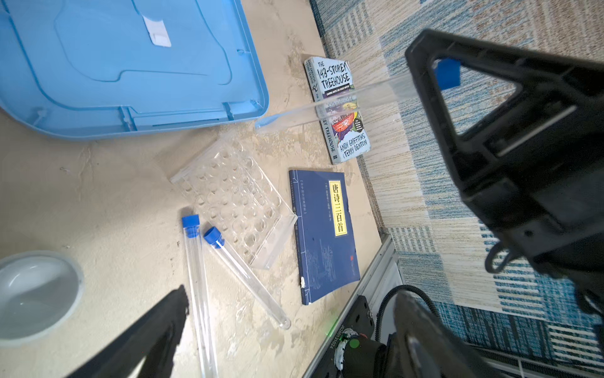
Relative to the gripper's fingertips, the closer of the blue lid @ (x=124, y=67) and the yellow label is the blue lid.
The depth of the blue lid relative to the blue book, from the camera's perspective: closer.
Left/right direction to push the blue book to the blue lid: left.
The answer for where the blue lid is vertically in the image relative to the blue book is up.
